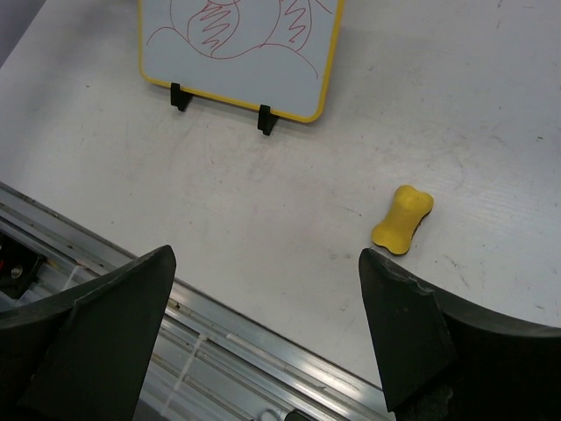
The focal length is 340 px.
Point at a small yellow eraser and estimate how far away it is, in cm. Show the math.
Position in the image: (412, 205)
Opposite edges: (386, 248), (418, 191)
Span in pixels = √((418 − 386)² + (248 − 191)²) = 65 px
Real span ≈ 6.8 cm
Distance = focal length × real span / span in pixels = 340 × 6.8 / 65 = 35.6 cm
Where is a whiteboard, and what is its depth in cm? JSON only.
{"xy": [252, 54], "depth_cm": 41.7}
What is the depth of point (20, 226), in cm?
53.5
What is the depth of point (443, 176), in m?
0.372
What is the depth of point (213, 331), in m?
0.398
